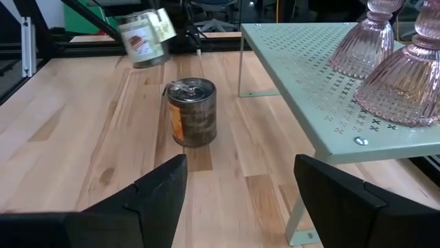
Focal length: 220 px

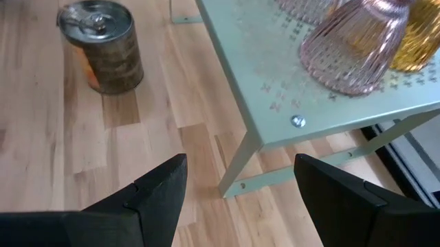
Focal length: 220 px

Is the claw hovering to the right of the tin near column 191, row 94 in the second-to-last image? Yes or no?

Yes.

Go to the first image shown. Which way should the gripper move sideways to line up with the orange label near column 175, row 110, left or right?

Left.

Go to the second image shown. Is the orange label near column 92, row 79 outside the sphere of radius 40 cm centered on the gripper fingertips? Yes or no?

No.

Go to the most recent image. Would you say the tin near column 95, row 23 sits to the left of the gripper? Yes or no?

Yes.

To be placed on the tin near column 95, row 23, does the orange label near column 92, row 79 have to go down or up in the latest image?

Up.

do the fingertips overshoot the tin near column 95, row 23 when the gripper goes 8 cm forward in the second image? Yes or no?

No.

